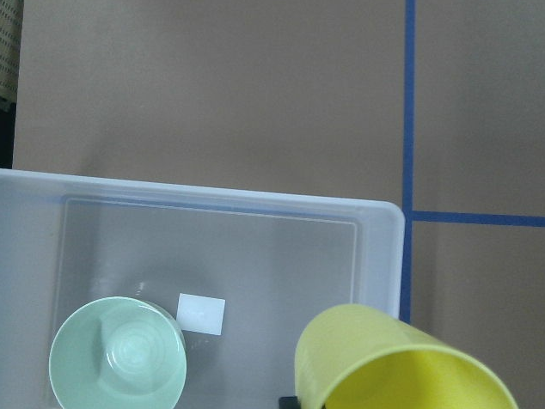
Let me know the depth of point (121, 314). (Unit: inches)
15.5
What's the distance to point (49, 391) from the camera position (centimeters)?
39.4
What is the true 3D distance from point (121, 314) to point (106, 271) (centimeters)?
4.5
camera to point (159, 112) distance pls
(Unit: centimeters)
40.5
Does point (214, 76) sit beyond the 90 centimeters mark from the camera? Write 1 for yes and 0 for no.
0
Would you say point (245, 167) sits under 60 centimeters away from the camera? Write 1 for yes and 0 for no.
1
